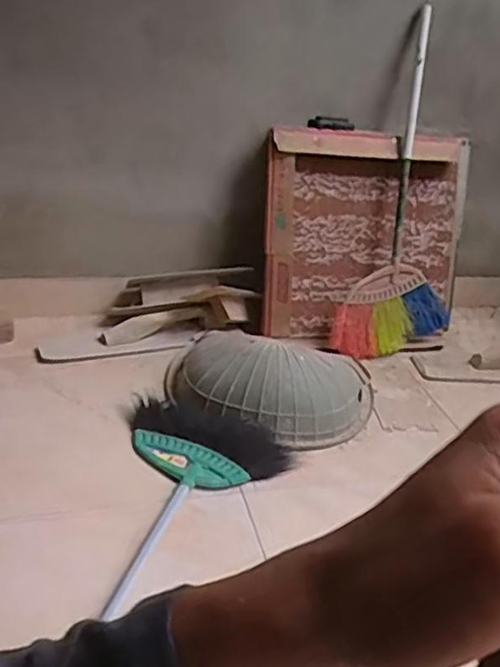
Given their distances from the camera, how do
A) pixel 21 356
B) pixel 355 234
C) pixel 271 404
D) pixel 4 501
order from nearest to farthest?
1. pixel 4 501
2. pixel 271 404
3. pixel 21 356
4. pixel 355 234

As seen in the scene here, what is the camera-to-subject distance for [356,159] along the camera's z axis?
158.2 centimetres

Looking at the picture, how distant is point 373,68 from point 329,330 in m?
0.674

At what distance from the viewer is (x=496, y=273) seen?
6.123 feet

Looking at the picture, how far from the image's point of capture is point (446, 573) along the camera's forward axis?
16.6 cm

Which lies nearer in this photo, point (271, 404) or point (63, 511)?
point (63, 511)

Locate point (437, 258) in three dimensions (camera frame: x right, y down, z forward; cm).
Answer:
(48.8, -19.5, 166.7)

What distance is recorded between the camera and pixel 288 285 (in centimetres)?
155.1

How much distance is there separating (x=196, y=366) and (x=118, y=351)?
0.852ft

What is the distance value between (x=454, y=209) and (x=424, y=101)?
285 millimetres

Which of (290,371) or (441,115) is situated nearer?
(290,371)

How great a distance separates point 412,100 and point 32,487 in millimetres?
1233

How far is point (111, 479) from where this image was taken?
1.111 meters

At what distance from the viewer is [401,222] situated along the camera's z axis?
160.8cm

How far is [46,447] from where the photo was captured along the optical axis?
1.165m

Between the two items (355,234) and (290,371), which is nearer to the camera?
(290,371)

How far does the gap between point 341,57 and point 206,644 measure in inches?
62.45

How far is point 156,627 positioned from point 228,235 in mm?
1506

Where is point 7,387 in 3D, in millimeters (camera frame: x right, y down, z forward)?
(-477, 107, 1296)

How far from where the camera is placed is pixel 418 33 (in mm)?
1622

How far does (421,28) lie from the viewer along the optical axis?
64.09 inches

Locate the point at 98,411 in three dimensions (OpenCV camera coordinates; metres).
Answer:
(-0.288, 0.147, 1.244)

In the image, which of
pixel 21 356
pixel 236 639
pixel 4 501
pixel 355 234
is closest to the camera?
pixel 236 639
